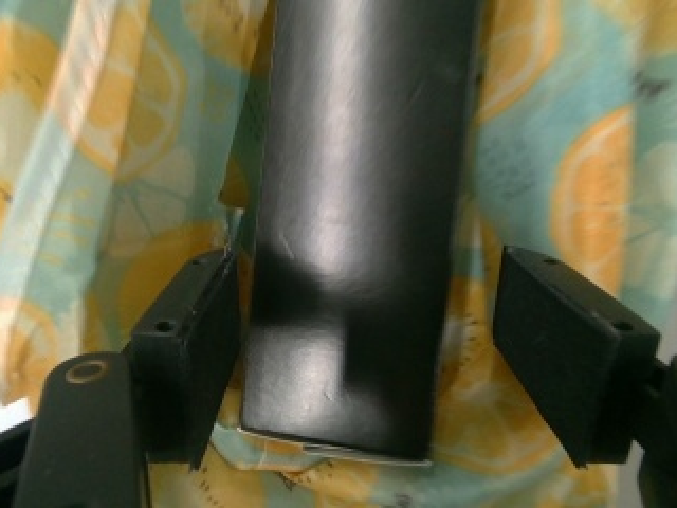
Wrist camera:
Would you say pixel (259, 360) is behind pixel (599, 255), depth-wise, from the camera's view?
=> no
Report the depth value at pixel (565, 51). In cm, please. Just the number.
=> 11.4
Range to the box at (352, 212), in cm? Just the number.
=> 8.7
Give me the range from the camera to pixel (517, 271). In cm, please. Just the number.
=> 9.3
